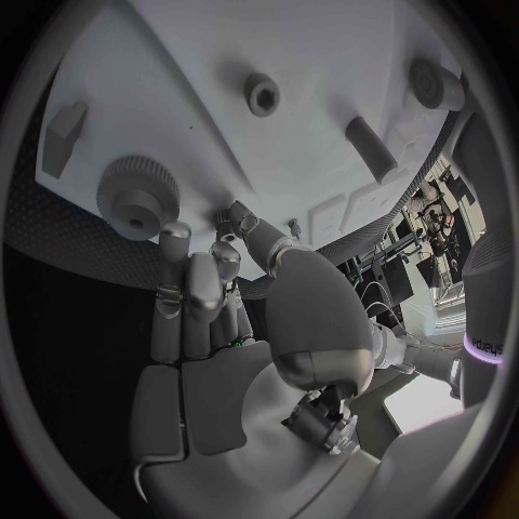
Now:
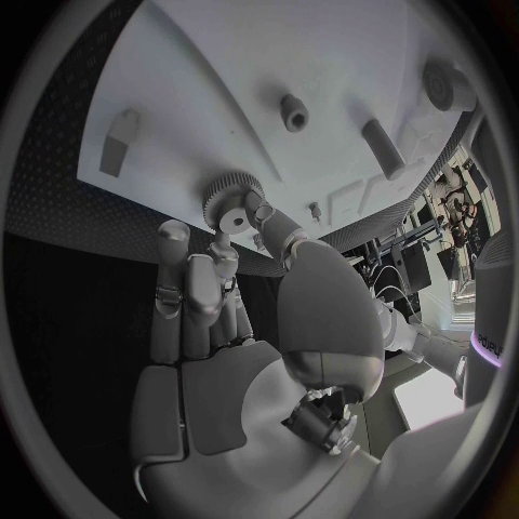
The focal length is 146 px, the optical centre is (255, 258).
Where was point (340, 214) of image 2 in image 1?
[321, 232]
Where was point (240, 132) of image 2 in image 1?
[200, 128]
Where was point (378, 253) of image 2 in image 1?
[359, 270]
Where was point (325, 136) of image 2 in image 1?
[304, 134]
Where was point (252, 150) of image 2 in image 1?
[216, 152]
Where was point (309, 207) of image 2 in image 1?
[288, 224]
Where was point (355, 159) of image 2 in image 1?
[338, 166]
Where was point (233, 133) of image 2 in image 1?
[191, 129]
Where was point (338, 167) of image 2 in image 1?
[319, 175]
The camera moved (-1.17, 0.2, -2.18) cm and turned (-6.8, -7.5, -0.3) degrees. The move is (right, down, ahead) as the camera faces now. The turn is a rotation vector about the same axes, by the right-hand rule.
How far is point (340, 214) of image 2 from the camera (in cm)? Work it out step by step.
Match in image 1: (321, 232)
Lens distortion: too large to triangulate
Depth: about 22.0 cm
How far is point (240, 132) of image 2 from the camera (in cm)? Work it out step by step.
Match in image 1: (200, 128)
Lens distortion: too large to triangulate
Depth: about 8.3 cm
